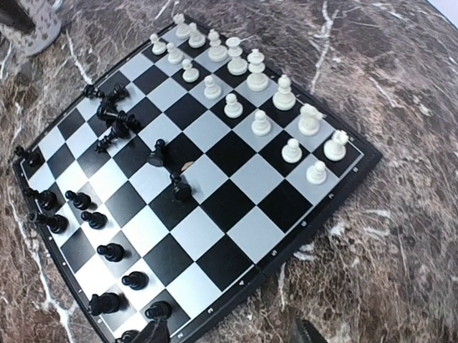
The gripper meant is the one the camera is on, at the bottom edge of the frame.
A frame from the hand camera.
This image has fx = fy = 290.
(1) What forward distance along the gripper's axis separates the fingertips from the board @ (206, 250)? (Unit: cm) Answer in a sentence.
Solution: Projected onto the approach axis, the distance from the fingertips to the board @ (206, 250) comes to 11.3 cm.
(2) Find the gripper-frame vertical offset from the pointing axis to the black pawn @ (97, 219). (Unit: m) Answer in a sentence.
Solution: In the end effector's frame, the vertical correction needed to align with the black pawn @ (97, 219) is 0.035 m down.
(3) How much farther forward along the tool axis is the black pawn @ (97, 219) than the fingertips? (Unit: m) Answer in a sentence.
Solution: Along where the gripper points, the separation between its tips and the black pawn @ (97, 219) is 0.132 m.
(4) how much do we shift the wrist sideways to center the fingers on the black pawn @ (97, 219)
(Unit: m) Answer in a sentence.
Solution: The lateral offset of the black pawn @ (97, 219) from the gripper fingertips is 0.113 m left.
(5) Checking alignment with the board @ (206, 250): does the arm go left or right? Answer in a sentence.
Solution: Relative to the gripper, the board @ (206, 250) is on the left.
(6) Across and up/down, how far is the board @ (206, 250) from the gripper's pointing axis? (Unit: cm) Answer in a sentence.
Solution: The sideways and vertical offset from the gripper's axis to the board @ (206, 250) is 1.7 cm left and 4.9 cm down.
